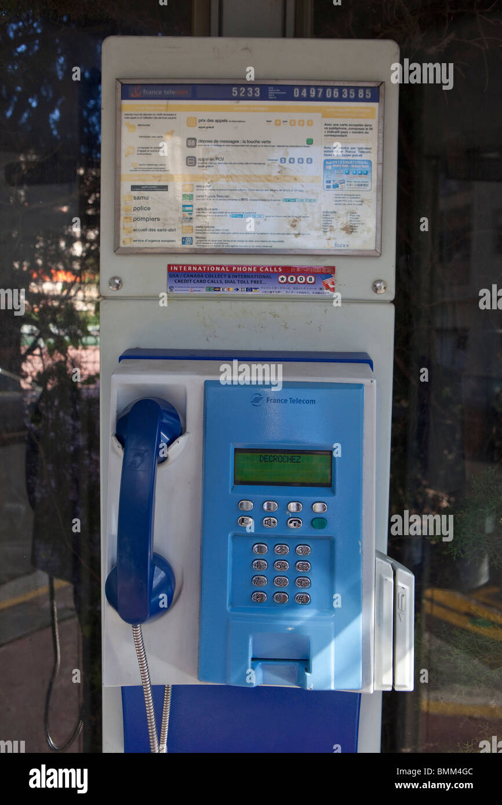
When you look at this picture and think about how far things are from the camera, which would you say is nearer, pixel (458, 541) or the blue base panel located at (246, 720)?
The blue base panel located at (246, 720)

When you look at this picture and think about how far things are from the camera, which would you say is nearer, the blue telephone handset located at (135, 513) or the international phone calls sticker located at (250, 280)?
The blue telephone handset

Give me the range from the camera to the instruction panel located at (248, 168). A rough figure will do.
77 cm

Pixel (138, 171) is how far from the camera? A rough figure will do.
77 cm

Estimate the distance between the camera and pixel (338, 99). A rough figure will do.
77 cm

